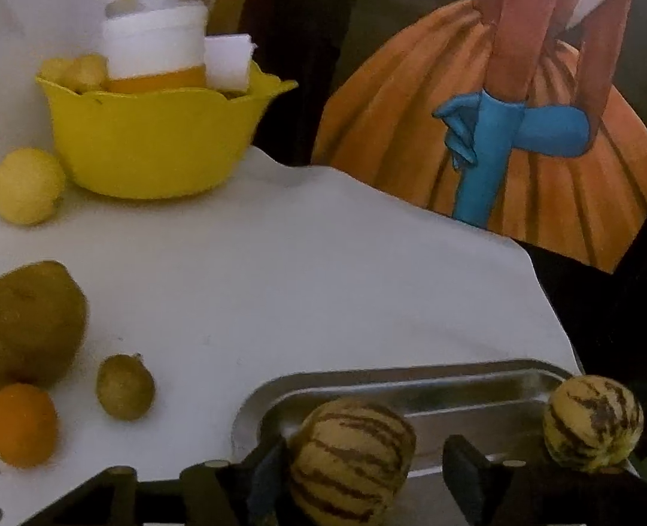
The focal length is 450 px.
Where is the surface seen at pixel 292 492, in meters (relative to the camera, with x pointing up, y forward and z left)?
(-0.080, 0.141, 0.012)

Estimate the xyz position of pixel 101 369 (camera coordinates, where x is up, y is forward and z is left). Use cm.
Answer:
(-4.2, 16.9, 9.6)

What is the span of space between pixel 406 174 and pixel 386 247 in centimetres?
36.5

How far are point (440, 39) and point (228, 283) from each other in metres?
0.513

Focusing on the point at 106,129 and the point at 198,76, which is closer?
the point at 106,129

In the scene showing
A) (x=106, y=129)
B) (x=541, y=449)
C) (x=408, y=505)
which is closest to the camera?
(x=408, y=505)

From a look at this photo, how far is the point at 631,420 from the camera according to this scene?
0.165 meters

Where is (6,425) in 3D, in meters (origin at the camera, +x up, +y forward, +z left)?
(-0.054, 0.130, 0.123)

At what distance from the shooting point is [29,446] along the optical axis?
0.132 m

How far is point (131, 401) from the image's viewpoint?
0.542ft

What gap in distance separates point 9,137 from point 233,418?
30.7 centimetres

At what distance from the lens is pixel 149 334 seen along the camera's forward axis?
0.220 metres

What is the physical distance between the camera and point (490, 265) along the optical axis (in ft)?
1.283

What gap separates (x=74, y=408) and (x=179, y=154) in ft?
0.642

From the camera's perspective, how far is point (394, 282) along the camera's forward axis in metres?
0.321

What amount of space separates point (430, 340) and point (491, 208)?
1.637 ft

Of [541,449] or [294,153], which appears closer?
[541,449]

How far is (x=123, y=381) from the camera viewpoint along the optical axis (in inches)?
6.51

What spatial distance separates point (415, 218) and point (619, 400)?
28.7 cm

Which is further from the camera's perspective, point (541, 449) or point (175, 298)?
point (175, 298)

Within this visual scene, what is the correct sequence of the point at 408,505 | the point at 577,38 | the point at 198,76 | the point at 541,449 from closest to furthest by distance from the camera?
the point at 408,505 < the point at 541,449 < the point at 198,76 < the point at 577,38

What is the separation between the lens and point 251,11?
1.413 feet

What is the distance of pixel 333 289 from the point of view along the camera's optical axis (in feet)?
0.964
